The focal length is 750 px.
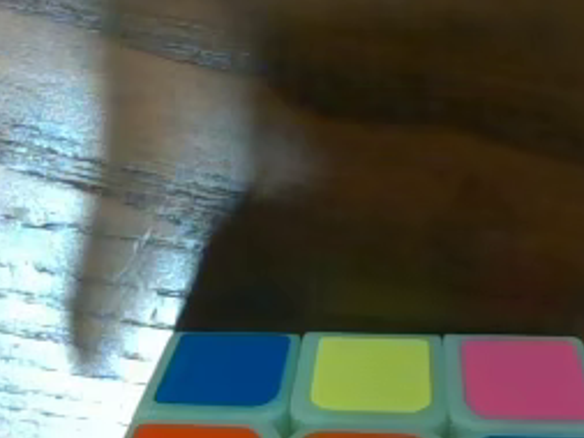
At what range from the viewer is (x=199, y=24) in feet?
0.284

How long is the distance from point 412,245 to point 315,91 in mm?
23

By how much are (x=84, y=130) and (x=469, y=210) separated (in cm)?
4.9

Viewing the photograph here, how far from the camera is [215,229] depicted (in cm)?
9.8

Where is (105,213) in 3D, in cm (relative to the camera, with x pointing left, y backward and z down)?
(2.4, -9.9, -0.1)

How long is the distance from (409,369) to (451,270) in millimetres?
15

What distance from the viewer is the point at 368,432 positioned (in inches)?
3.20

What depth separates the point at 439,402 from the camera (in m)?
0.084

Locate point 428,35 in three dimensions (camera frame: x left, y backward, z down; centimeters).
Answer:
(-1.5, -8.4, -2.1)

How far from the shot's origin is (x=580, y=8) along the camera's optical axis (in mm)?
80

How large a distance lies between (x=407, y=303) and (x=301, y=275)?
15 millimetres

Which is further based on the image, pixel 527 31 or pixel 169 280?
pixel 169 280

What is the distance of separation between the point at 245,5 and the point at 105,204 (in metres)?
0.032

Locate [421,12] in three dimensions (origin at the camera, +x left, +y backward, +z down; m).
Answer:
(-0.014, -0.083, -0.023)

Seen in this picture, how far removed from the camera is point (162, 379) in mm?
93

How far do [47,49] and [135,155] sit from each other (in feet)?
0.052

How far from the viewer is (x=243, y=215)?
97mm

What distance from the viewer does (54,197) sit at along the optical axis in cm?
9.9

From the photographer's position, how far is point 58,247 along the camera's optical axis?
102 millimetres
